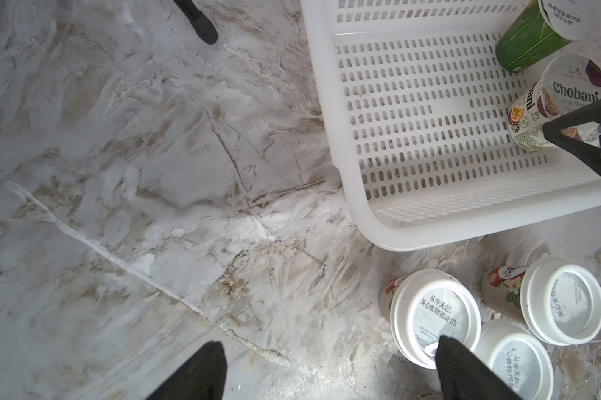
<question>How far across, left or right, is the green-sided cup at 531,40 from the jaws, in centimetres?</question>
<answer>Right: 20.8 centimetres.</answer>
<question>You're looking through the wrist camera. How would you move to aim straight at the Chobani cup at 550,102, in centimetres?</question>
<answer>Right: 21.6 centimetres / up: 6.1 centimetres.</answer>
<question>Estimate how much forward motion is left before the fingertips draw even with the green-sided cup at 531,40. I need it in centimetres.</question>
<answer>24.7 centimetres.</answer>
<question>What's the along-axis gap between the gripper tips and the Chobani cup at 550,102, in centimetres?</question>
<answer>20.5 centimetres.</answer>
